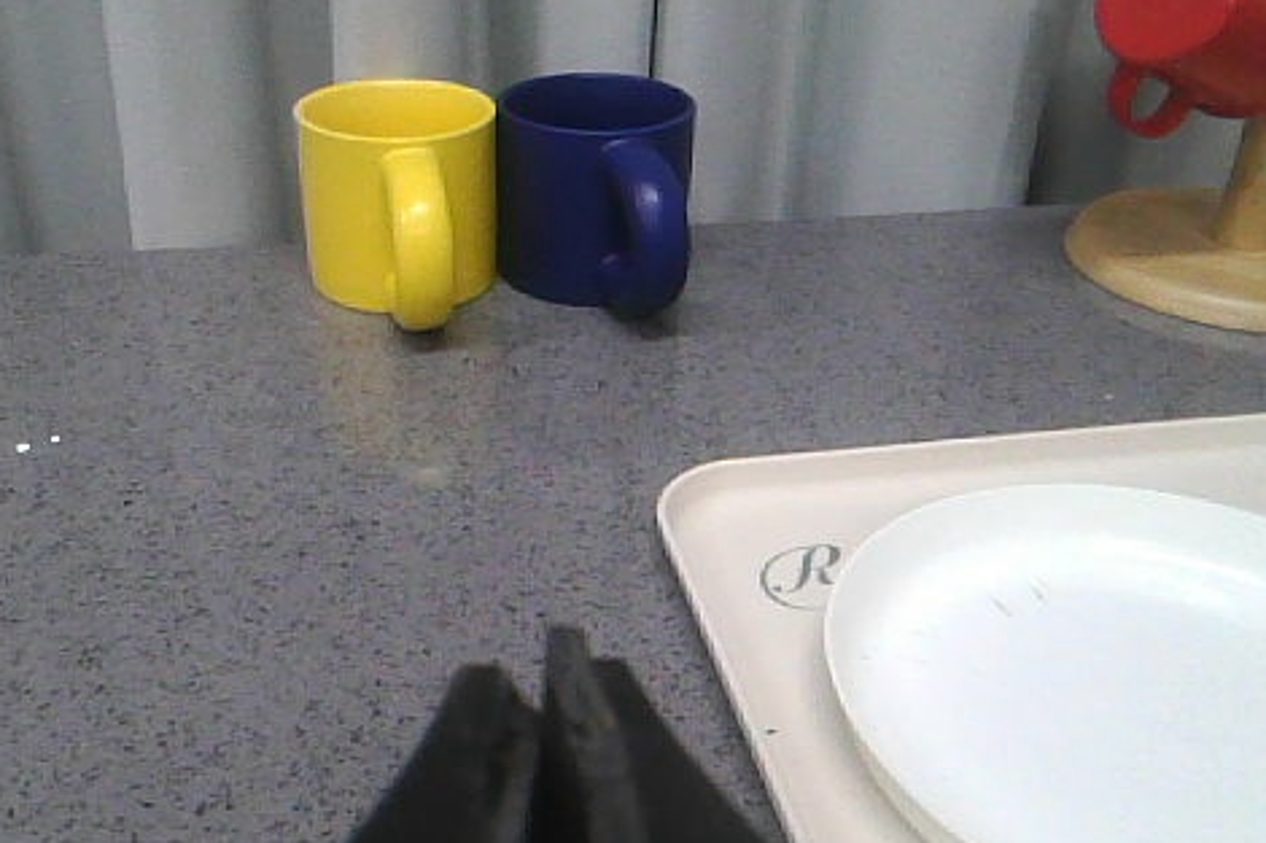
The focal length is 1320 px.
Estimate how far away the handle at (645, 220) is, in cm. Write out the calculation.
Real size ≈ 7.1 cm
Opposite edges: (645, 141), (645, 313)
Apparent size = 313 - 141 = 172 px
Distance = focal length × real size / apparent size = 1320 × 7.1 / 172 = 54.5 cm
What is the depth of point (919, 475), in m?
0.468
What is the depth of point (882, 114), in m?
0.663
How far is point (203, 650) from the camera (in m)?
0.392
